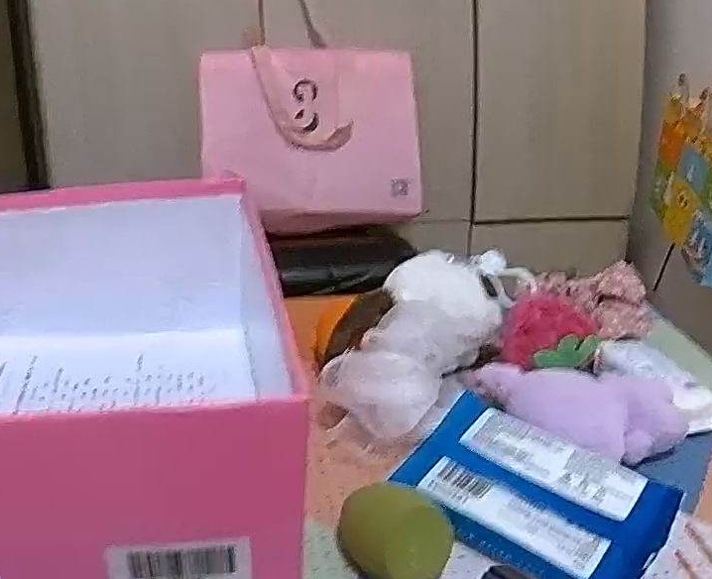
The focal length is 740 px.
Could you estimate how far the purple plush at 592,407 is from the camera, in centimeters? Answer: approximately 38cm
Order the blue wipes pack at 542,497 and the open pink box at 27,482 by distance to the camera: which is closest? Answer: the open pink box
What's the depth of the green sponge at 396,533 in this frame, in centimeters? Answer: approximately 29cm
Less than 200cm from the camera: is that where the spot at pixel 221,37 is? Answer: yep
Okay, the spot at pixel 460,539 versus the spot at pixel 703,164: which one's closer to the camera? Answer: the spot at pixel 460,539
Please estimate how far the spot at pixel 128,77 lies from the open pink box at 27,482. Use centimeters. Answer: approximately 98cm
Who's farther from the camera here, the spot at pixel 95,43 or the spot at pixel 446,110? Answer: the spot at pixel 446,110
